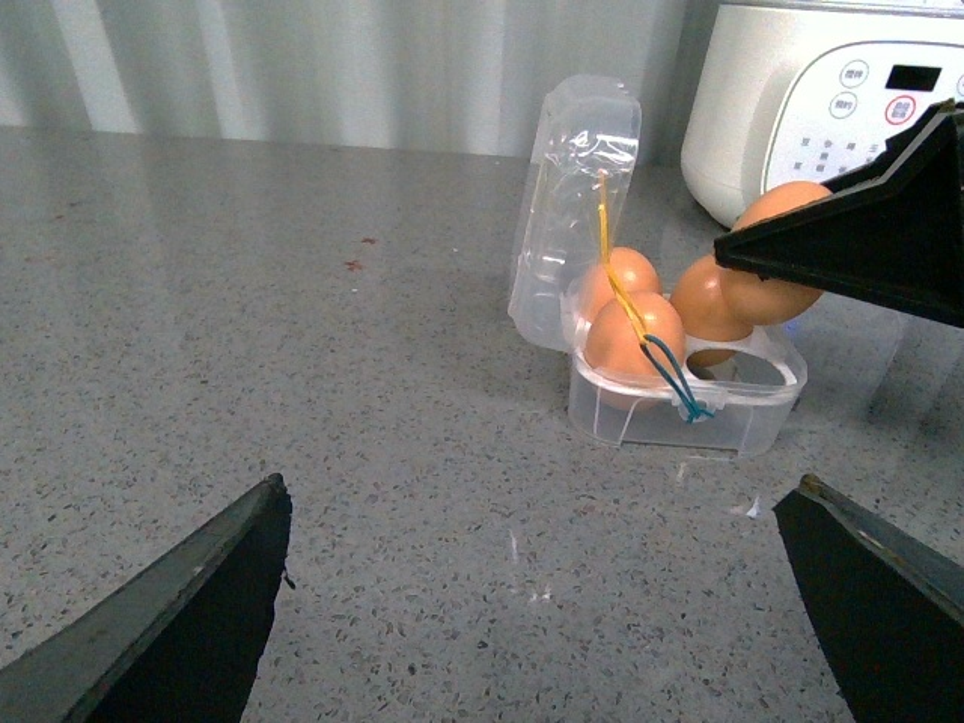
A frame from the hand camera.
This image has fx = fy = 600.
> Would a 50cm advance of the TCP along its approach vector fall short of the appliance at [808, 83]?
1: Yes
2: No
2
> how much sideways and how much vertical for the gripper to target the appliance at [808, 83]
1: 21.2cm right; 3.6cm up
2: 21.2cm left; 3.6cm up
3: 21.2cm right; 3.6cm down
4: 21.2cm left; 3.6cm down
1
